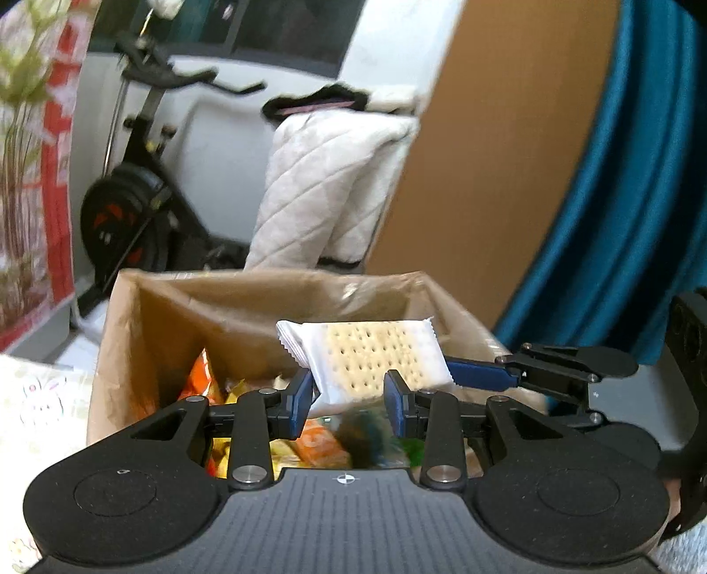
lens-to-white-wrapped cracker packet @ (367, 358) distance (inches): 6.4
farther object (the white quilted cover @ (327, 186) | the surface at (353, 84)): surface at (353, 84)
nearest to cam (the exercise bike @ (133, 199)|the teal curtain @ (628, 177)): teal curtain
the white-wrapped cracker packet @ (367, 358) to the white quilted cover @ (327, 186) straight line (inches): 24.2
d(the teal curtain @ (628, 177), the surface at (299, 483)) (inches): 30.2
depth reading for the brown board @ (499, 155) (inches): 20.8
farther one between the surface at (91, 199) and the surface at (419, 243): surface at (91, 199)
